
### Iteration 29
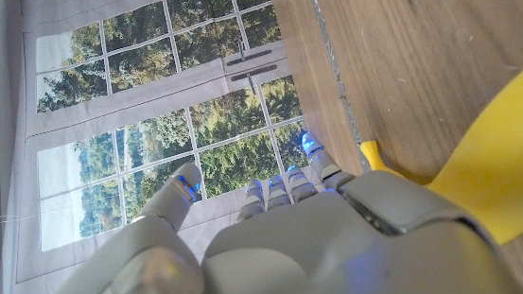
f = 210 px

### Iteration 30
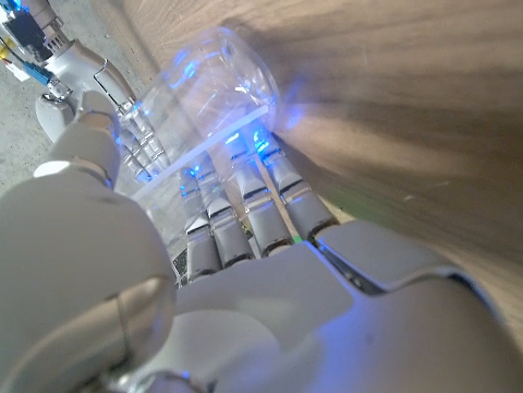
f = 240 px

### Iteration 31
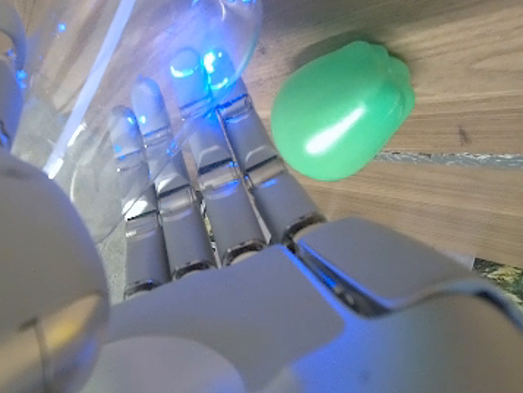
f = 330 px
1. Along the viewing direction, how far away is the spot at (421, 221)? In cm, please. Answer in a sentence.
As far as I can tell, the spot at (421, 221) is 45.5 cm from the camera.
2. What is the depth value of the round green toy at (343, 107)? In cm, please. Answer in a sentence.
From the lens, the round green toy at (343, 107) is about 19.2 cm away.
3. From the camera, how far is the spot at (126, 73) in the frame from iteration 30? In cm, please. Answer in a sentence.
The distance between the lens and the spot at (126, 73) in the frame from iteration 30 is 69.9 cm.
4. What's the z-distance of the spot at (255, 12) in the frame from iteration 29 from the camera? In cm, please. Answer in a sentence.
The depth of the spot at (255, 12) in the frame from iteration 29 is 61.2 cm.
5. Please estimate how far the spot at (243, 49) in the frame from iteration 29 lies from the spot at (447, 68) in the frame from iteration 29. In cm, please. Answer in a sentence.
As the crow flies, the spot at (243, 49) in the frame from iteration 29 to the spot at (447, 68) in the frame from iteration 29 is 53.3 cm.
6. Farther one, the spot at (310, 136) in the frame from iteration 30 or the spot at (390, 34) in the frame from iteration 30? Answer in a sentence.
Of the spot at (310, 136) in the frame from iteration 30 and the spot at (390, 34) in the frame from iteration 30, the camera is farther from the spot at (310, 136) in the frame from iteration 30.
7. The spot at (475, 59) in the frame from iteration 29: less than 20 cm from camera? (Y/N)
Y
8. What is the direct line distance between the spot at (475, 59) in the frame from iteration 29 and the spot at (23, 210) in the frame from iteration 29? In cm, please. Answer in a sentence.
The estimated distance from the spot at (23, 210) in the frame from iteration 29 to the spot at (475, 59) in the frame from iteration 29 is 81.8 cm.
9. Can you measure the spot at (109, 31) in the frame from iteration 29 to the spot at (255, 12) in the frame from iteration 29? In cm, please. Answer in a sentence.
Measured point to point, the spot at (109, 31) in the frame from iteration 29 and the spot at (255, 12) in the frame from iteration 29 are 42.4 cm apart.
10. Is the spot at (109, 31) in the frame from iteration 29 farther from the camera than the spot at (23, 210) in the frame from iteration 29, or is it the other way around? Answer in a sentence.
Given the spot at (109, 31) in the frame from iteration 29 and the spot at (23, 210) in the frame from iteration 29, the farther one from the lens is the spot at (109, 31) in the frame from iteration 29.
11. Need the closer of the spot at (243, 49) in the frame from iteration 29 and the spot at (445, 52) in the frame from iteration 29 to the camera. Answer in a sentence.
Checking the spot at (243, 49) in the frame from iteration 29 against the spot at (445, 52) in the frame from iteration 29, the one with less depth is the spot at (445, 52) in the frame from iteration 29.
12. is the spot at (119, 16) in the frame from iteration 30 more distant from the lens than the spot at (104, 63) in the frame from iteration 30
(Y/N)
Y
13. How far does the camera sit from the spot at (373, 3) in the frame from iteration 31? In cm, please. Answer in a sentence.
Relative to the camera, the spot at (373, 3) in the frame from iteration 31 sits at a depth of 18.0 cm.
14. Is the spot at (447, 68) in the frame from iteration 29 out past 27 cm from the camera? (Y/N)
N
